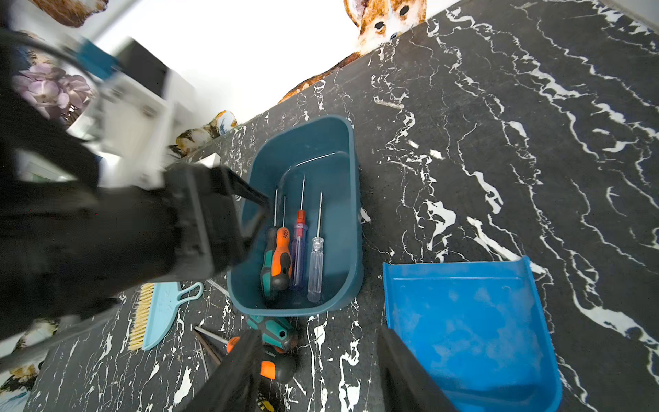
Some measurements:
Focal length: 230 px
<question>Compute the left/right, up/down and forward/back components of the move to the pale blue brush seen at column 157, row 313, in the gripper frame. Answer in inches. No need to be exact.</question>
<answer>You'd move 11 in to the left, 10 in down and 9 in forward.</answer>
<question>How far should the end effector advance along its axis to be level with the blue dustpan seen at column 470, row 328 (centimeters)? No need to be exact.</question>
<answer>Estimated 8 cm.</answer>
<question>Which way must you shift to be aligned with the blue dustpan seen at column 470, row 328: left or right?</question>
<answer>Right!</answer>
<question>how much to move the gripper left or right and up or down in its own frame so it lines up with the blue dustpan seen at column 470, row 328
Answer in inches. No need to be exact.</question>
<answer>The sideways and vertical offset from the gripper's axis to the blue dustpan seen at column 470, row 328 is 5 in to the right and 4 in down.</answer>
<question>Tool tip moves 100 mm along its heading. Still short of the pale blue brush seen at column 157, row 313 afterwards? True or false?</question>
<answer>true</answer>
